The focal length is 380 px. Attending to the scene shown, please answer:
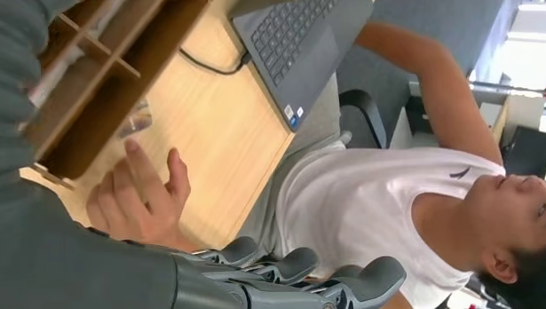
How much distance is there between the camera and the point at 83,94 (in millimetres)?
266

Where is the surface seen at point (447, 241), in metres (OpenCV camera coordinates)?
(0.291, 0.146, 0.618)

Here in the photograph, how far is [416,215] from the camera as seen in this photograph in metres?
0.66

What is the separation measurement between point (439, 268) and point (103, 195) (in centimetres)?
54.1

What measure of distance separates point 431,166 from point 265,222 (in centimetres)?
34.9

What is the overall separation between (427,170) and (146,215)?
0.54 meters

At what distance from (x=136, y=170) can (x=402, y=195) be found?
495 millimetres

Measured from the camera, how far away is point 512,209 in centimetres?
53.6

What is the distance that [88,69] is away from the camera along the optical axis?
0.907 feet

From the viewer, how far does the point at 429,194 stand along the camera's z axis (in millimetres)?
677

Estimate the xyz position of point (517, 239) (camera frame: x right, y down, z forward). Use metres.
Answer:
(0.352, 0.122, 0.527)

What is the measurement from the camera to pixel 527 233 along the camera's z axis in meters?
0.52

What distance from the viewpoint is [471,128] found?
759 mm

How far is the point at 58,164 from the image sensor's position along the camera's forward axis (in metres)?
0.28

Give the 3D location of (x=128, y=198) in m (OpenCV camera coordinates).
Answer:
(-0.134, 0.041, 0.357)

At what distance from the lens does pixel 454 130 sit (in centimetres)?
76.9

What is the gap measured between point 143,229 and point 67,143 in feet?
0.38
